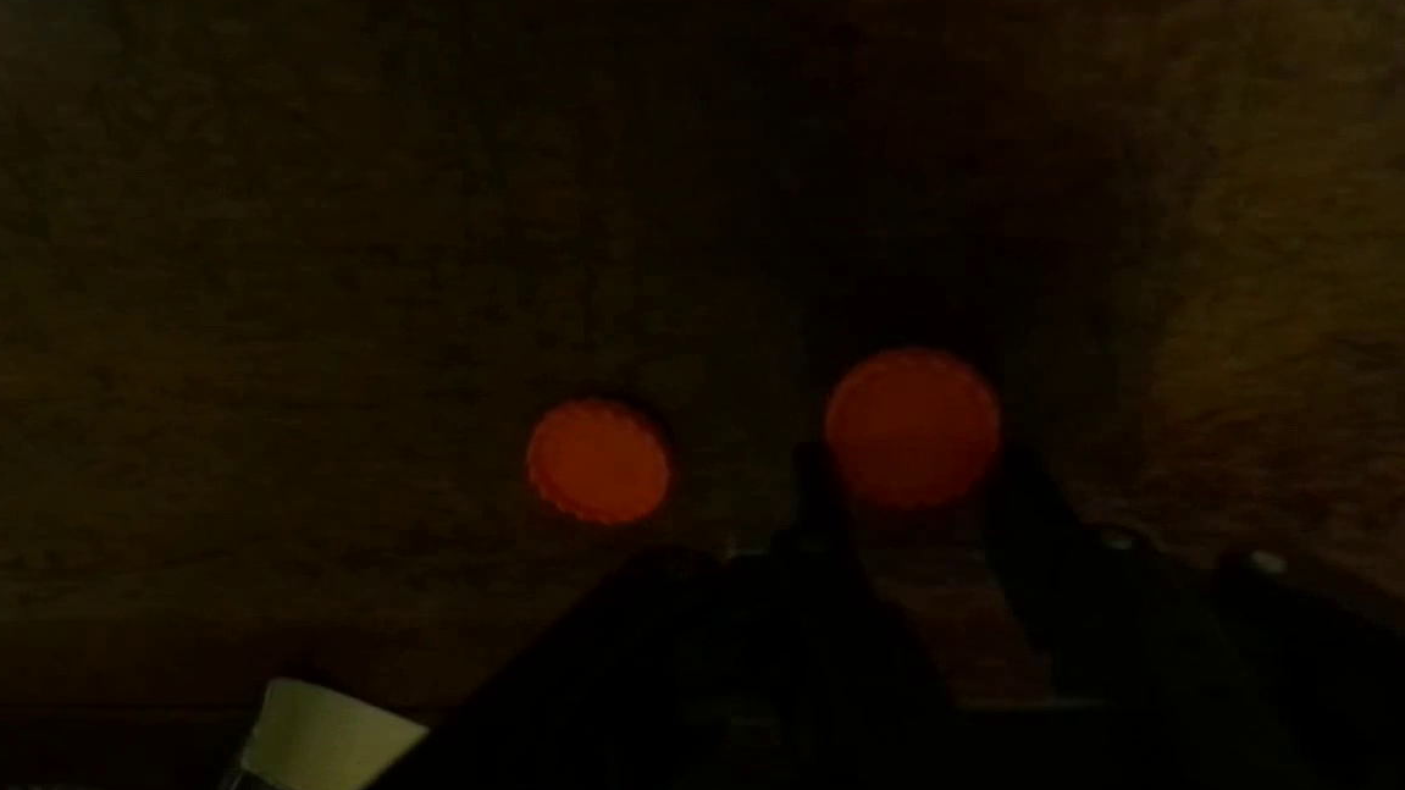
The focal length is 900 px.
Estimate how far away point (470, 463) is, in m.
0.205
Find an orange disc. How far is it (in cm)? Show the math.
Location: (911, 405)
Endpoints: (825, 428), (1000, 428)
Size in the image = 1000 - 825 = 175 px
Real size ~ 3.0 cm
Depth = focal length * real size / size in the image = 900 * 3.0 / 175 = 15.4 cm
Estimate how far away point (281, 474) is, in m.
0.213
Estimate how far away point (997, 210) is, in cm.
15.8
